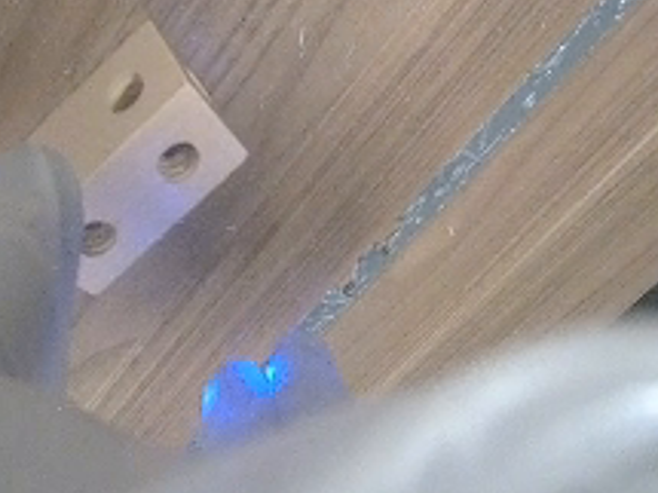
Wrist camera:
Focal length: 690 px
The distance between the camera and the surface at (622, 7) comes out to 0.282 meters.
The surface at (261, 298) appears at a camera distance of 0.284 meters.
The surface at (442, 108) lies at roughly 0.267 meters from the camera.
